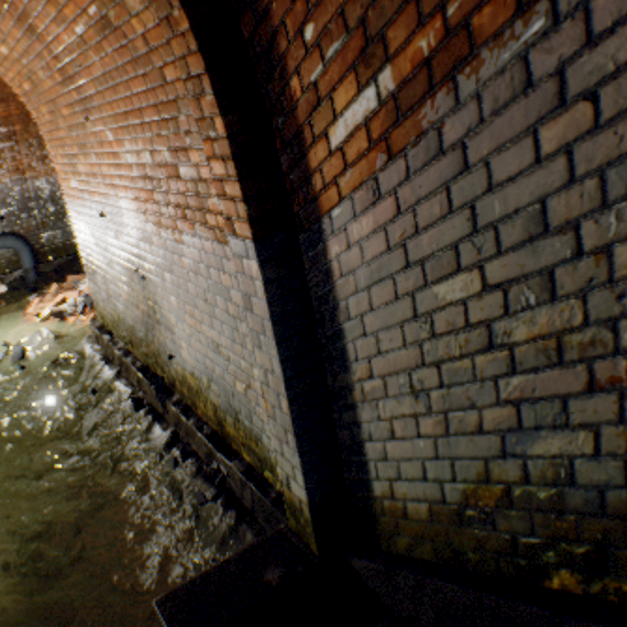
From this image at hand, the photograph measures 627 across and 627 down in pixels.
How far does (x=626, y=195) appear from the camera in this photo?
54.0 inches

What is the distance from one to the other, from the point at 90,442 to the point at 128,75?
3.60m

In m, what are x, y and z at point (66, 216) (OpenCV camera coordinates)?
(-4.91, -1.97, 11.34)

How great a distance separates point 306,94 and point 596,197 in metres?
1.12

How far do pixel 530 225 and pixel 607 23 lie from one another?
53cm

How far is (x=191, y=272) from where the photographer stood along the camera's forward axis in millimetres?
3910

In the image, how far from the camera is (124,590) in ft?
13.3

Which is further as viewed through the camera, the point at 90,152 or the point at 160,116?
the point at 90,152

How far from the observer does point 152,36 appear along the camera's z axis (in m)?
2.78

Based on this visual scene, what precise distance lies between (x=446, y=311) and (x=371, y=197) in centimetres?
46

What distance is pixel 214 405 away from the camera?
443 cm

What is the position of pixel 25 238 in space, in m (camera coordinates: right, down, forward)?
(-5.55, -1.47, 10.99)

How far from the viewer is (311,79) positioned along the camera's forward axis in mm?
2073

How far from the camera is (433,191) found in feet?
6.03

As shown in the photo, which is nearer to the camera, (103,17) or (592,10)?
(592,10)

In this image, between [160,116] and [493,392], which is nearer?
[493,392]

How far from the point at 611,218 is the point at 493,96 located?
42 centimetres

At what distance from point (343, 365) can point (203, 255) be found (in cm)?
137

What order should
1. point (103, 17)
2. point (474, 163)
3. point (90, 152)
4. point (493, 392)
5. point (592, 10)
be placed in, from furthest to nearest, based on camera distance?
point (90, 152) → point (103, 17) → point (493, 392) → point (474, 163) → point (592, 10)

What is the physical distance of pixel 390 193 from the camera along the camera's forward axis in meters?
2.00

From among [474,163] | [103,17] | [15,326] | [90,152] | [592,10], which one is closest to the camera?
[592,10]

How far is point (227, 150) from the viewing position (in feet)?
7.70

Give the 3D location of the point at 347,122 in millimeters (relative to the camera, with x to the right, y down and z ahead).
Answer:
(115, -675, 2023)
